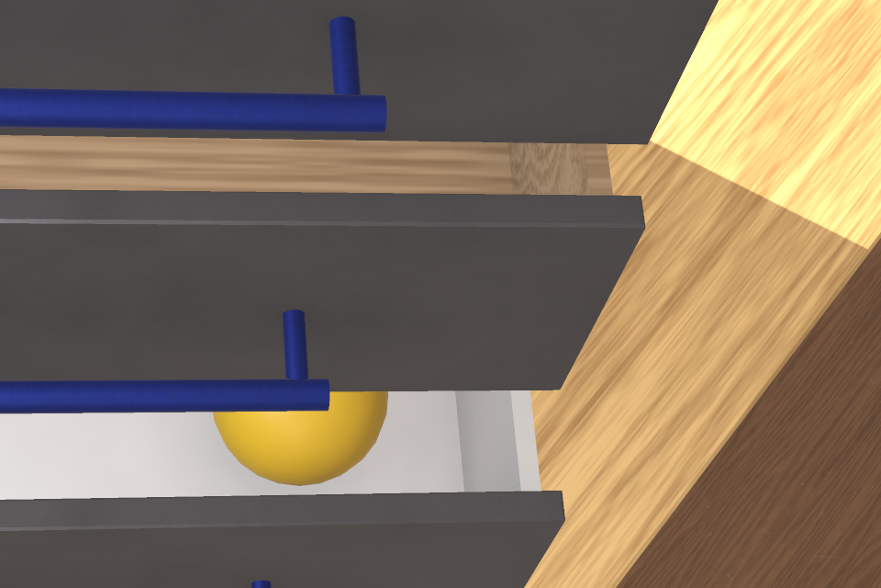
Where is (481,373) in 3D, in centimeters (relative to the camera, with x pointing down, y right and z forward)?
(2.9, 1.5, 79.2)

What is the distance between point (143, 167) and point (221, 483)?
166 millimetres

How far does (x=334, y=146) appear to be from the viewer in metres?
0.84

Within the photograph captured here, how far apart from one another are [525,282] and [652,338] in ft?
1.49

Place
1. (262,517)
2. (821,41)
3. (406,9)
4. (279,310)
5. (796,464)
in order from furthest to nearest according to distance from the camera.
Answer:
(796,464) → (821,41) → (262,517) → (279,310) → (406,9)

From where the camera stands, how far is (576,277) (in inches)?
28.59

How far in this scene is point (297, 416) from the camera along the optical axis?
34.46 inches

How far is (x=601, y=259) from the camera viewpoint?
0.72m

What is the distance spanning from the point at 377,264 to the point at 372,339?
5.8 cm

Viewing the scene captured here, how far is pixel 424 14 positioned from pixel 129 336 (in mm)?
186

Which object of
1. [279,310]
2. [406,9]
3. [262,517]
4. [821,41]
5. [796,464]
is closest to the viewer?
[406,9]

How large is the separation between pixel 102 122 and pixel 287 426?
0.31m

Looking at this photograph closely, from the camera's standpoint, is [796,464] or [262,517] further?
[796,464]

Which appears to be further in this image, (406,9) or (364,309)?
(364,309)

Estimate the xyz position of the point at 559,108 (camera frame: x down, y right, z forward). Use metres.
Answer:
(-0.058, 0.037, 0.671)

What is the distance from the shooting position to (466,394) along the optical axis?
3.076 feet

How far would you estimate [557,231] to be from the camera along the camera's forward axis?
695mm

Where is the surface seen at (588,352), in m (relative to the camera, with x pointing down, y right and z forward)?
(0.032, 0.080, 1.160)

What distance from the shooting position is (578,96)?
26.21 inches

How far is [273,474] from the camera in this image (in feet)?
2.93

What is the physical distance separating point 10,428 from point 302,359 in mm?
243

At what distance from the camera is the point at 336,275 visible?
0.71m
